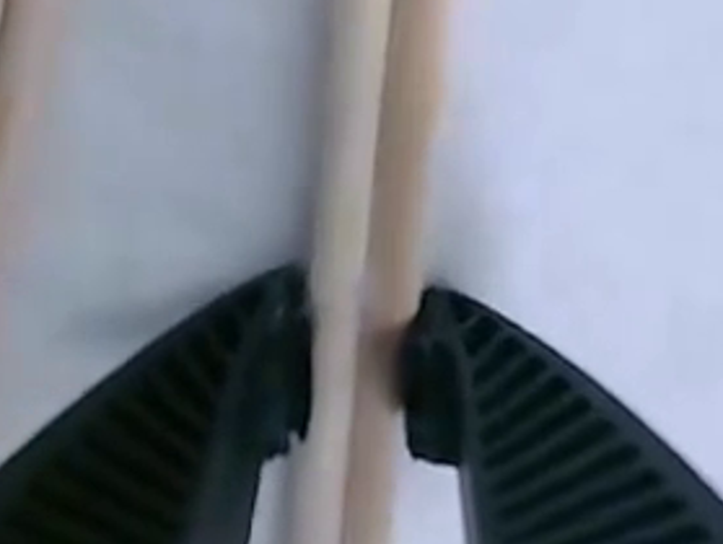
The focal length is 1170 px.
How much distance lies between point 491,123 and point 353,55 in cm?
1.8

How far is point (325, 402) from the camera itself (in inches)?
5.63

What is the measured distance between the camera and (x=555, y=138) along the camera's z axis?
132mm

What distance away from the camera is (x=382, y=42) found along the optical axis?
0.406ft

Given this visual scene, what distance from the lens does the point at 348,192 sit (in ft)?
0.43

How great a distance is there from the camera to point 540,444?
0.10 m

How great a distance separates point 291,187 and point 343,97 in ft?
0.05

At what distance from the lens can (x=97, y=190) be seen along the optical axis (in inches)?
5.26

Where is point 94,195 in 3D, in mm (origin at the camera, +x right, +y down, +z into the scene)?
(-30, -9, 134)

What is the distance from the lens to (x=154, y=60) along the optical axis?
126 millimetres

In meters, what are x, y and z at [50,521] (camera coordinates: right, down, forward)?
(-0.025, 0.020, 0.097)

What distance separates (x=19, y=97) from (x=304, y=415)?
47 mm

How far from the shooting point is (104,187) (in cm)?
13.3

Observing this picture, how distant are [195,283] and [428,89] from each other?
0.121 ft

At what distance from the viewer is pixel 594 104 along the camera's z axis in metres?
0.13

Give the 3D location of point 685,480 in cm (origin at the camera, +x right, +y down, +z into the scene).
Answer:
(2.7, 1.7, 10.0)

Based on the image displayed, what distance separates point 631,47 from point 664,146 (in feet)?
0.04
